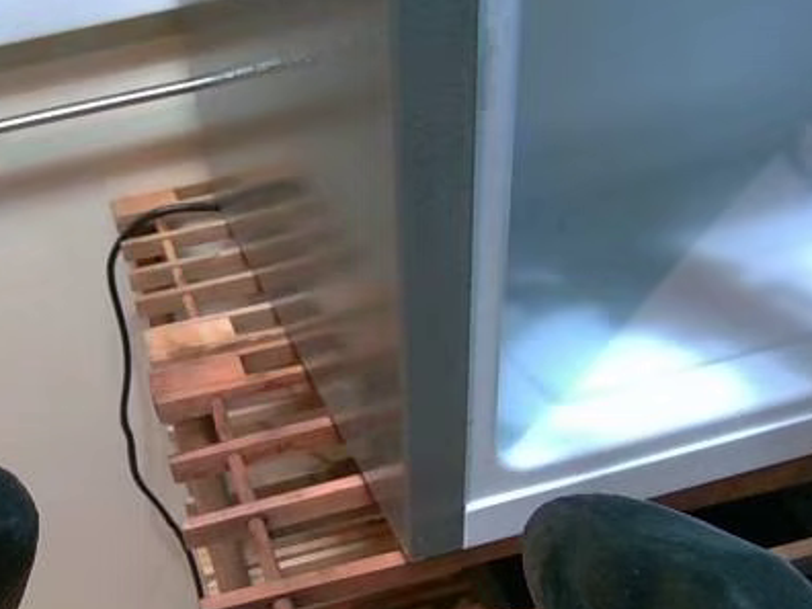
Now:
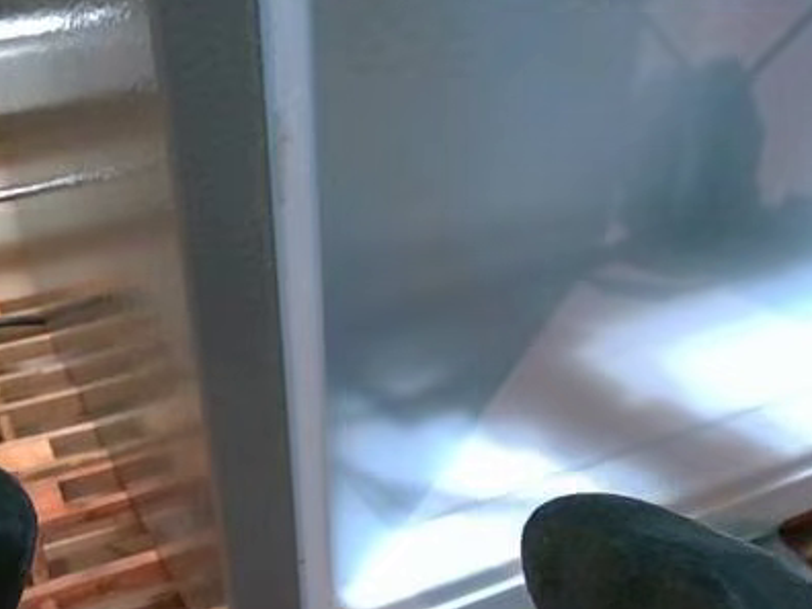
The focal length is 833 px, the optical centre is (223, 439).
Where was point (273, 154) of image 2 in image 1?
[479, 66]
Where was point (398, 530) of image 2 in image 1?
[557, 404]
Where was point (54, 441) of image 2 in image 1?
[234, 319]
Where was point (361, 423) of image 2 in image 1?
[525, 309]
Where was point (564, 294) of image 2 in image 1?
[743, 187]
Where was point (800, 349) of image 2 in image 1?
out of view
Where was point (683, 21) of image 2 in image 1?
out of view
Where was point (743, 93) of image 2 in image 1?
out of view
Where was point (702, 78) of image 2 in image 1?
out of view
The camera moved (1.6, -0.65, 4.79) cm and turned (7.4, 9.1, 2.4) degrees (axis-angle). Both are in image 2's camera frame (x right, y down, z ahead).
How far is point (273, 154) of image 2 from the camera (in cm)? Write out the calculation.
In image 1: (479, 66)
Lens distortion: small
Corrected for the turn = (479, 66) rotated by (-7.4, -9.1, -2.4) degrees = (319, 192)
Disparity in x = 319 - 273 = 46 px
Pixels from centre = 319 - 223 = 96 px
Depth = (focal length * move right - pixels from centre * move ahead) / disparity = (833 * 1.6 - 96 * 4.79) / 46 = (1332.8 - 459.84) / 46 = 872.96 / 46 = 19.0 cm
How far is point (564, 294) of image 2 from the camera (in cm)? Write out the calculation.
In image 1: (743, 187)
Lens distortion: small
Corrected for the turn = (743, 187) rotated by (-7.4, -9.1, -2.4) degrees = (555, 299)
Disparity in x = 555 - 564 = -9 px, too small to triangulate
Depth ~ 44.2 cm
